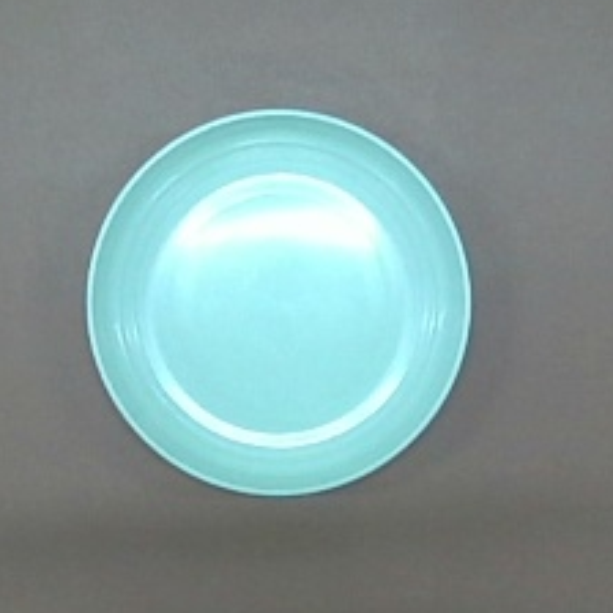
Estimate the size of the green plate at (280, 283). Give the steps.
Real span ≈ 19.7 cm
Edge pixels: (279, 110), (279, 493)
Apparent span = 493 - 110 = 383 px
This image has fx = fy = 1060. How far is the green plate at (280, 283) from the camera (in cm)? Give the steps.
Distance = focal length · real span / apparent span = 1060 · 19.7 / 383 = 54.5 cm
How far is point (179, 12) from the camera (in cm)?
55.2
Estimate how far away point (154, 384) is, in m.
0.564
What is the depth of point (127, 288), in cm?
55.4
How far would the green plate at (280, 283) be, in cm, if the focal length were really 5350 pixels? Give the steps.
Distance = focal length · real span / apparent span = 5350 · 19.7 / 383 = 275.2 cm
